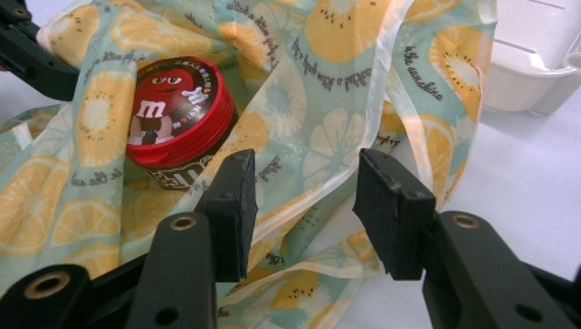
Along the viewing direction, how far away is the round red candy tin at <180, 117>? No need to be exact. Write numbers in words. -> One hundred thirty-nine millimetres.
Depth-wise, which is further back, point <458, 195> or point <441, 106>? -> Point <458, 195>.
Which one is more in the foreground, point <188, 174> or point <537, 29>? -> Point <188, 174>.
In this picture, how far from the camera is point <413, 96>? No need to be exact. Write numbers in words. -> One hundred fifteen millimetres.
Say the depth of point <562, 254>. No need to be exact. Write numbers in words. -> One hundred fifty-one millimetres.
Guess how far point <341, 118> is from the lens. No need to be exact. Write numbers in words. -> One hundred twenty-three millimetres.
